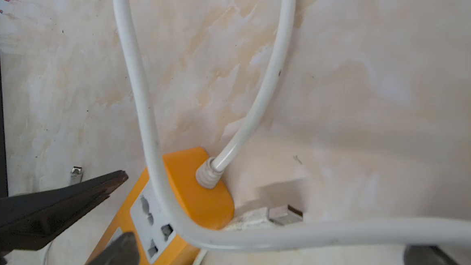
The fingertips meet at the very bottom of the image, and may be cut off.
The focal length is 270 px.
Q1. lateral delta fingertips to the white USB plug at [285, 213]
I need it in centimetres.
A1. About 0.6 cm to the right.

Q2. If the gripper were to line up with the orange power strip at [204, 201], would it shift left or right?
A2. The answer is left.

Q3. How far ahead of the fingertips, in the direction they point, is the orange power strip at [204, 201], in centimetres?
A3. About 4.3 cm.

Q4. Along the gripper's pointing direction, how far is the fingertip plane from the white USB plug at [285, 213], in centimetres?
A4. Roughly 3.3 cm.

